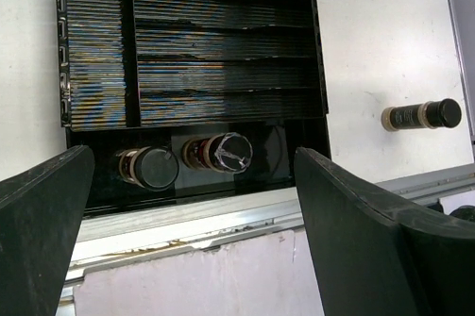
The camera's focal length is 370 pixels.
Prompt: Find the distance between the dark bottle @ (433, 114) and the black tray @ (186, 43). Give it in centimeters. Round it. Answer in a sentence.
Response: The direct distance between the dark bottle @ (433, 114) and the black tray @ (186, 43) works out to 36 centimeters.

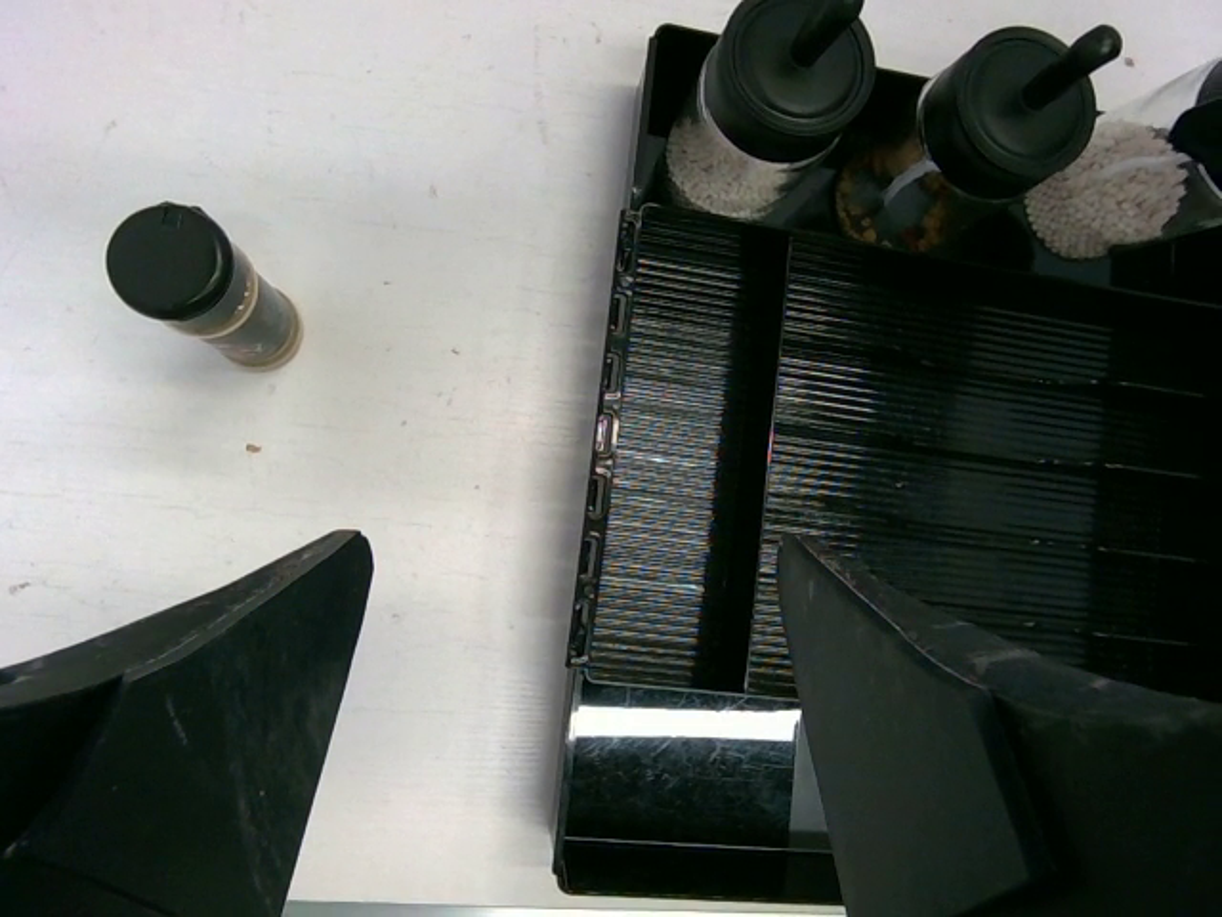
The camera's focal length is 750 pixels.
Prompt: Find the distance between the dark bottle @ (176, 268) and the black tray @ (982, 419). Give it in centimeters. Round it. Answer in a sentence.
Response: The direct distance between the dark bottle @ (176, 268) and the black tray @ (982, 419) works out to 38 centimeters.

